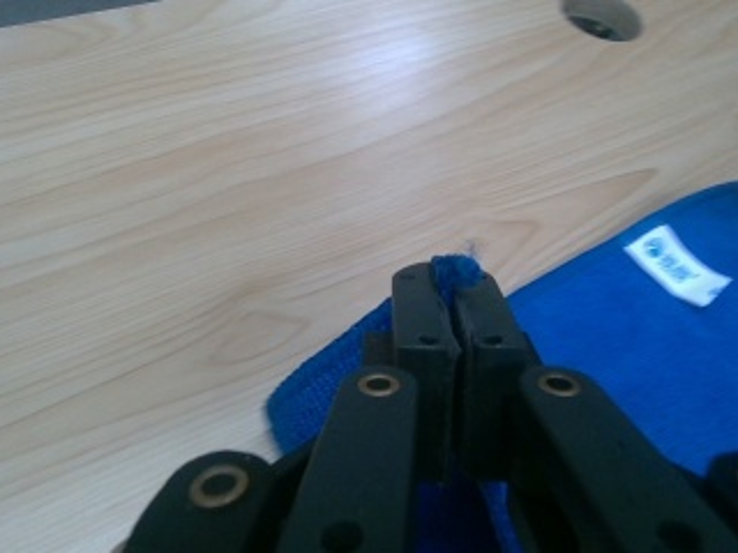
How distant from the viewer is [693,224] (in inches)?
7.72

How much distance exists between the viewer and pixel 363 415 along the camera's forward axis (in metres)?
0.066

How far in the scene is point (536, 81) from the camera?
0.243 metres

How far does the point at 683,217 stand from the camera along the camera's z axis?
7.78 inches

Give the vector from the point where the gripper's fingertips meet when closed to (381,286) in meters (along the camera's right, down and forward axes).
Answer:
(-0.009, -0.004, 0.063)

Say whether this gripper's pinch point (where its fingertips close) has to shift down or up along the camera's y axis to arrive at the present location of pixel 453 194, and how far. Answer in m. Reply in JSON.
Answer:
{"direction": "up", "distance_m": 0.040}

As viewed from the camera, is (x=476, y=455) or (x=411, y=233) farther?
(x=411, y=233)

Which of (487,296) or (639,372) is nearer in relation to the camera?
(487,296)

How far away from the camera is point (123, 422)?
14.5cm

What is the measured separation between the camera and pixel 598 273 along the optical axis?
0.185 m

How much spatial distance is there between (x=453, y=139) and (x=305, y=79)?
0.237ft

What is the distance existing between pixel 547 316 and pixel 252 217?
0.368ft

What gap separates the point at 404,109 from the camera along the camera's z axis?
22.4 centimetres

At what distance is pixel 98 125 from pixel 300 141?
79mm

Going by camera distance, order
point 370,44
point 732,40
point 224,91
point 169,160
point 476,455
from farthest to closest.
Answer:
point 732,40 → point 370,44 → point 224,91 → point 169,160 → point 476,455

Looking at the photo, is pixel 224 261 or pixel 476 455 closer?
pixel 476 455

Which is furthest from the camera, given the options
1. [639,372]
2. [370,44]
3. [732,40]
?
[732,40]

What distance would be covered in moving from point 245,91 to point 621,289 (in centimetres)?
17.4

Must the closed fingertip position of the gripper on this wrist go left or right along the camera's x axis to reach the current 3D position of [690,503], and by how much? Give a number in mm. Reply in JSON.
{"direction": "right", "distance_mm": 19}

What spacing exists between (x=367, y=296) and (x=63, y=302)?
0.097 meters

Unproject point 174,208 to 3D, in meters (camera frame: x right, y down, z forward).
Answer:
(-0.071, -0.025, 0.184)

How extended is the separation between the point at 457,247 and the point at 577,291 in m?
0.047

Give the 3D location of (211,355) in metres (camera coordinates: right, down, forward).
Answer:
(-0.049, 0.025, 0.157)

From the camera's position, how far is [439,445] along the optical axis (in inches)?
3.19

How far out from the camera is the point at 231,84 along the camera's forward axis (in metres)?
0.221

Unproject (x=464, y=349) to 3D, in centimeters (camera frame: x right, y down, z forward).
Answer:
(1.6, 1.2, 8.4)

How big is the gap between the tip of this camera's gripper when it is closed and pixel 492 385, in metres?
0.036
